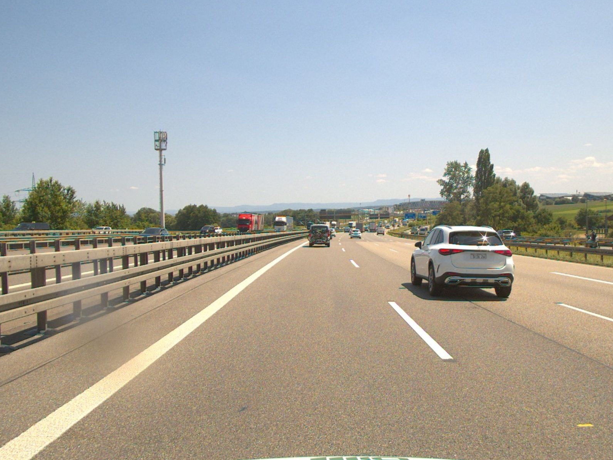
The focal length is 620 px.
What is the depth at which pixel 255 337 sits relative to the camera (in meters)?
8.97

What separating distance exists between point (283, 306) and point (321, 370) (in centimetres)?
569

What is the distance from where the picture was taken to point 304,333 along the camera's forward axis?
30.2 feet

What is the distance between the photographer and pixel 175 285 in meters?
16.7

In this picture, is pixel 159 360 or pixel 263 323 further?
pixel 263 323

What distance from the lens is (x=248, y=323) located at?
33.9 ft

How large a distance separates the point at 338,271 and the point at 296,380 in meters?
16.1

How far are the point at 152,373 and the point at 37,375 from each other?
1217 mm

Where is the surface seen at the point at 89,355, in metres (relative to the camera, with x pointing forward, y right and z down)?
(7.70, -2.65, 1.47)

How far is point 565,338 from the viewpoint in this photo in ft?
29.4

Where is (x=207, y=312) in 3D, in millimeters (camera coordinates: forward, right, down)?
(11563, -1819, 1458)

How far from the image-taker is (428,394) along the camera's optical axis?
5.88 m

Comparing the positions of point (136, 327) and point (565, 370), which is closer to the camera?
point (565, 370)

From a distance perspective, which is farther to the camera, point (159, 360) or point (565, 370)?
point (159, 360)

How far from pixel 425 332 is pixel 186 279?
10.5 meters

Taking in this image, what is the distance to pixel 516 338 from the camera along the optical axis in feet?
29.2

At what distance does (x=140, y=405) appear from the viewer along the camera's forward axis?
5.42 meters

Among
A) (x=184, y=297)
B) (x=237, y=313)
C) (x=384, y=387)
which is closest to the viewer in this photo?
(x=384, y=387)

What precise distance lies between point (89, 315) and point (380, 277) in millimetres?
10692

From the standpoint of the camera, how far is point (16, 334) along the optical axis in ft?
30.2

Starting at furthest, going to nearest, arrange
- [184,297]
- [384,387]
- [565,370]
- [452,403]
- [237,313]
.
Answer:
[184,297], [237,313], [565,370], [384,387], [452,403]

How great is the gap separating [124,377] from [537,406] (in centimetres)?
408

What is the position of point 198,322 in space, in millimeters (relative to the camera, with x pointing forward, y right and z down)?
(10426, -1795, 1461)
